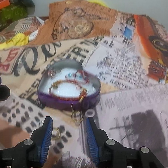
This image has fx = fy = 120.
The estimated width of the purple heart-shaped tin seen at (52,99) is 10 centimetres.
